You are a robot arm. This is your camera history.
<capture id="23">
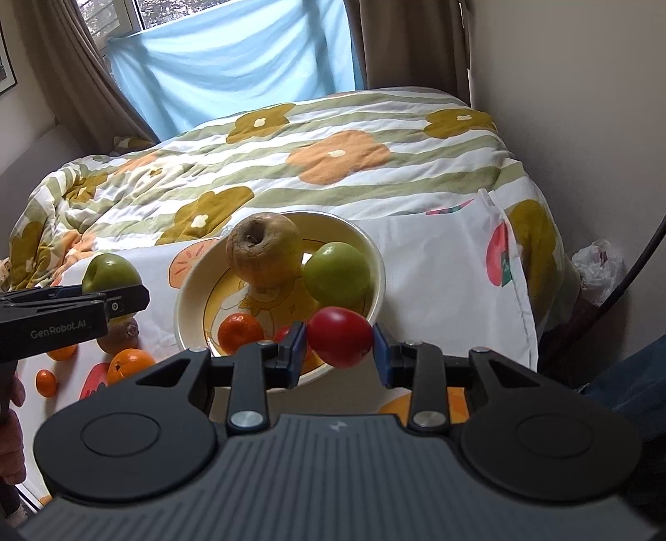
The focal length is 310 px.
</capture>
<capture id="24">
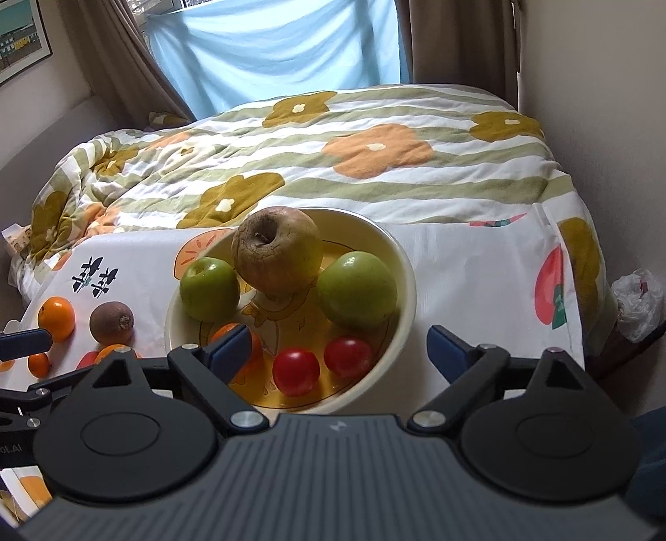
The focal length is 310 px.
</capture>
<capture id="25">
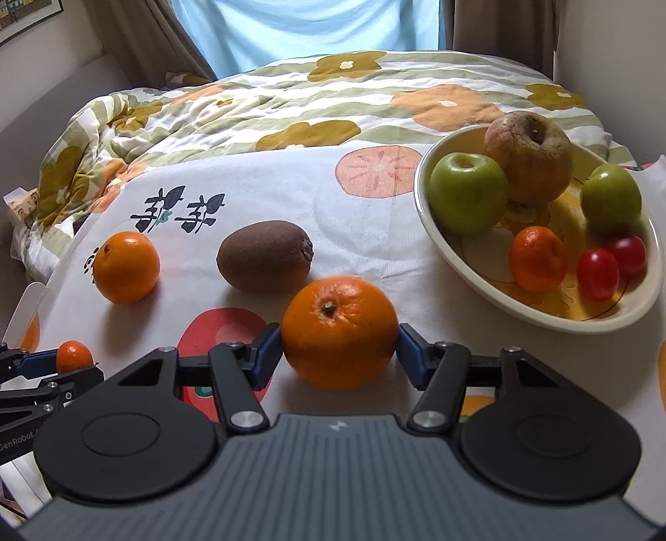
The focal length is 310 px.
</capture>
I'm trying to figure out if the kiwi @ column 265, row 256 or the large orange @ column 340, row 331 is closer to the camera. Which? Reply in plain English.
The large orange is closest.
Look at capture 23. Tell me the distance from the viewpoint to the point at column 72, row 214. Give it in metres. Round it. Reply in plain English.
Close to 0.90 metres.
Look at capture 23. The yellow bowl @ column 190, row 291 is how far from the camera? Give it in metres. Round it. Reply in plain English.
Depth: 0.29 metres.
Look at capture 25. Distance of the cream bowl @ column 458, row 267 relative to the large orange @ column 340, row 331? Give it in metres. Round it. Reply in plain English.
It comes to 0.07 metres.
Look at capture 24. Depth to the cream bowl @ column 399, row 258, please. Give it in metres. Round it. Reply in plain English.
It's about 0.23 metres away.
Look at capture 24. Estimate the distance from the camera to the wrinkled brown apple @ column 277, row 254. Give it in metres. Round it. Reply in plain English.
Roughly 0.22 metres.
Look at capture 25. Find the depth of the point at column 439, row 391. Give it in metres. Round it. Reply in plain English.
Somewhere near 0.07 metres.
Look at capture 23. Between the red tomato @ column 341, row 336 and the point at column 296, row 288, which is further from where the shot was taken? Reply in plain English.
The point at column 296, row 288 is the more distant one.
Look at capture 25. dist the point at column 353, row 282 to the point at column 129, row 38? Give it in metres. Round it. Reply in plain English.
Roughly 1.86 metres.
